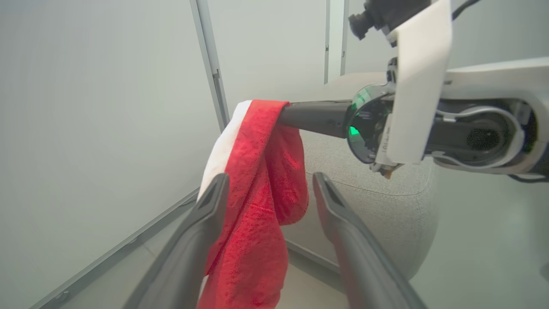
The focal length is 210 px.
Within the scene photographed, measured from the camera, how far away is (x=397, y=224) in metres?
0.35

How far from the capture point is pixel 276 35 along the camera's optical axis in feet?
3.35

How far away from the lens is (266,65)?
1015 millimetres

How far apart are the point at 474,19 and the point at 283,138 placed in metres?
1.30

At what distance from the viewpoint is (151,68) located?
1.960 ft

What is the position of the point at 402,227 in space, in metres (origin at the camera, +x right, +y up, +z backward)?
(0.219, -0.131, -0.346)

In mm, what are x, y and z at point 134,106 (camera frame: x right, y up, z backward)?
(-386, 121, -585)

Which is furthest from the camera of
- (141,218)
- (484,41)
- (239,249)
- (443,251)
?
(484,41)

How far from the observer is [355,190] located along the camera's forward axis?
1.247ft

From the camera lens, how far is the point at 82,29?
0.45 m

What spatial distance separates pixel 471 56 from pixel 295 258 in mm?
1225

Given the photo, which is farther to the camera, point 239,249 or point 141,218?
point 141,218

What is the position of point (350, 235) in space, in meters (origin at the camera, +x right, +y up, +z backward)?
(0.025, -0.027, -0.066)

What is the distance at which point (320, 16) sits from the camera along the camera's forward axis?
131.3 cm

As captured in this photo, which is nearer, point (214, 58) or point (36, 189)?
point (36, 189)

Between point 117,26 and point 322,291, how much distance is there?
2.739ft

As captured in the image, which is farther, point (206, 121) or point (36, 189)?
point (206, 121)

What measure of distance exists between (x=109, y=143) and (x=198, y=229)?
2.085 feet

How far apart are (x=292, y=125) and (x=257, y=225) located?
78mm

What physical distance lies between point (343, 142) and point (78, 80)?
24.45 inches

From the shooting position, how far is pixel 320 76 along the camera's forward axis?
153.0cm

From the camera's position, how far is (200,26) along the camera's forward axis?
27.23 inches

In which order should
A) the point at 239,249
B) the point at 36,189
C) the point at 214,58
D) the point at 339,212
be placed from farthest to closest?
the point at 214,58 > the point at 36,189 > the point at 239,249 > the point at 339,212
